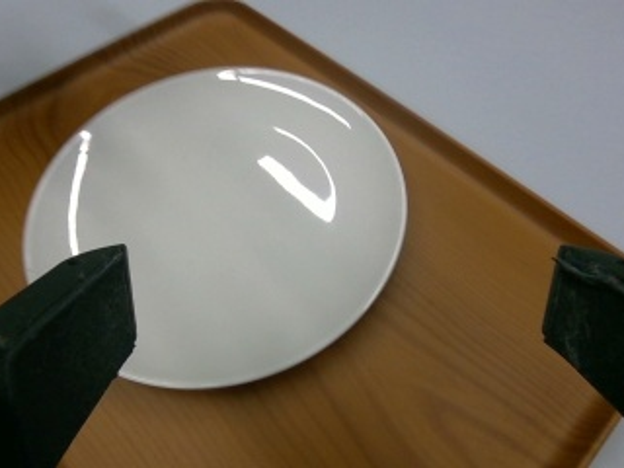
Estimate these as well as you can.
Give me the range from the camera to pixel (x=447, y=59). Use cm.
Approx. 31.4 cm.
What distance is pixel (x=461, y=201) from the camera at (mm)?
Approx. 244 mm.
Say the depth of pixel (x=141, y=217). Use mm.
Approx. 239 mm.
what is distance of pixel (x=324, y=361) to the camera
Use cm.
Approx. 19.9 cm.
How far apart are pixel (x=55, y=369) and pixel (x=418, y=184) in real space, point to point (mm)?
Approx. 220 mm.
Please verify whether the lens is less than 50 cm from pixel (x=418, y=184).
Yes.
